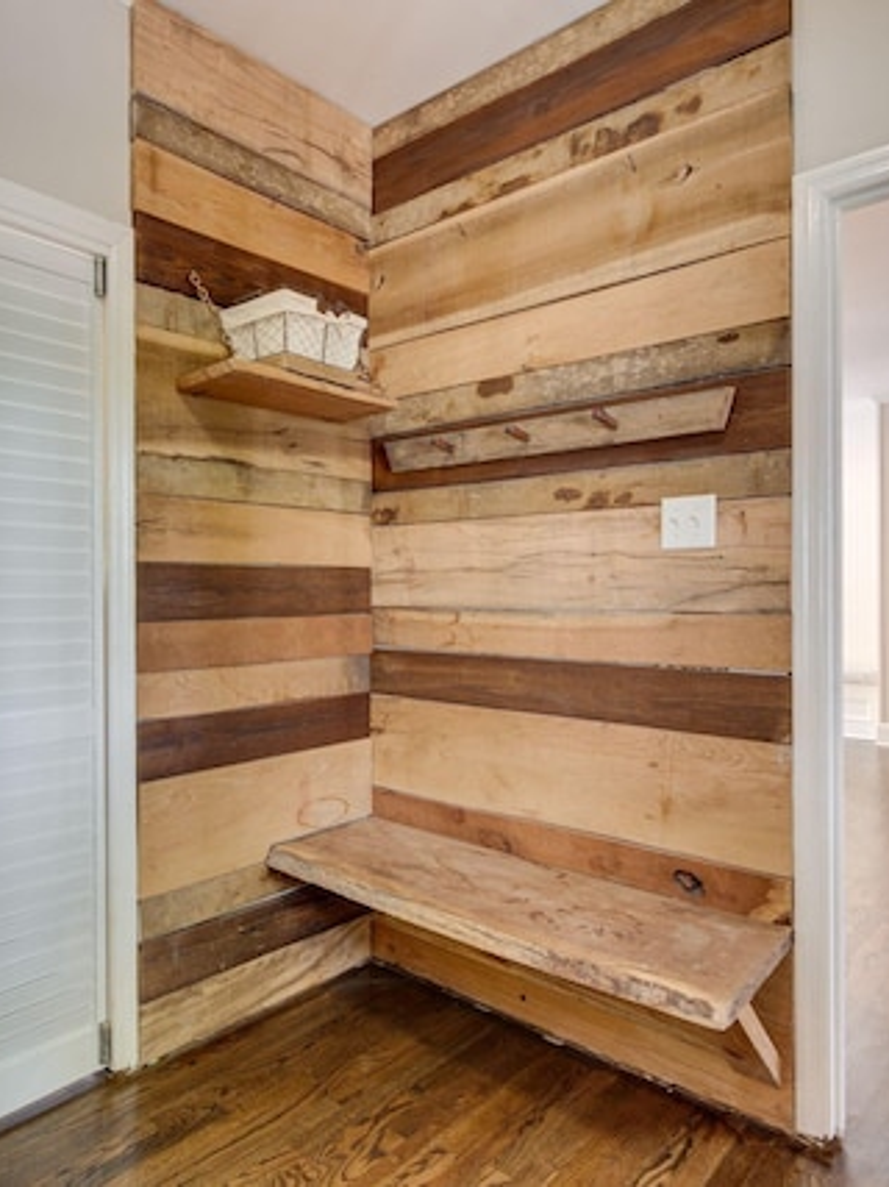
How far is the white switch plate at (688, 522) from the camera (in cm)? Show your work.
Endpoints: (659, 522), (718, 522)
Actual span ≈ 13.3 cm
Apparent span = 718 − 659 = 59 px
Focal length ≈ 830 px
Distance from the camera = focal length × actual span / apparent span = 830 × 13.3 / 59 = 187.1 cm
